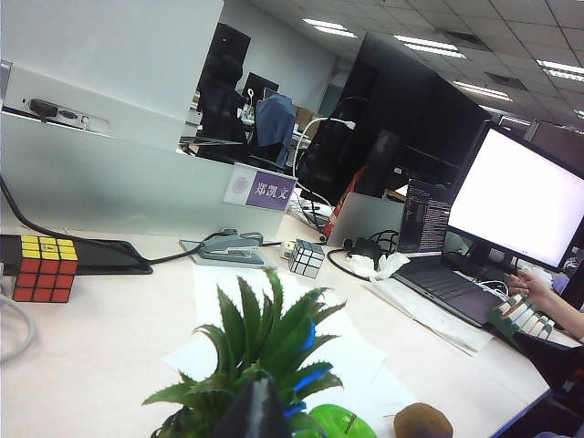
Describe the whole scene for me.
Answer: This is an office desk seen at a tilt, with a spiky green plant, some fruit, puzzle cubes and papers on a pale surface. A computer with a bright white screen stands to the right, where someone's hand is also visible. More workstations and ceiling lights can be seen in the background.
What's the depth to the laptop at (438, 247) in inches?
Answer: 51.5
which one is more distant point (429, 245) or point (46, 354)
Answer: point (429, 245)
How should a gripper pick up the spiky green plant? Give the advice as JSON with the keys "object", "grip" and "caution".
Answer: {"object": "spiky green plant", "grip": "hold it low down near its base with a gentle, steady grip", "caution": "avoid squeezing or bending the pointed leaves"}
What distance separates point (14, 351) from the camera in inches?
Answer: 15.5
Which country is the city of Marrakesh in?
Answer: Morocco
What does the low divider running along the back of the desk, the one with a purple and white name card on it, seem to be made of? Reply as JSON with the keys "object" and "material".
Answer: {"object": "low desk divider", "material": "frosted glass or translucent plastic"}
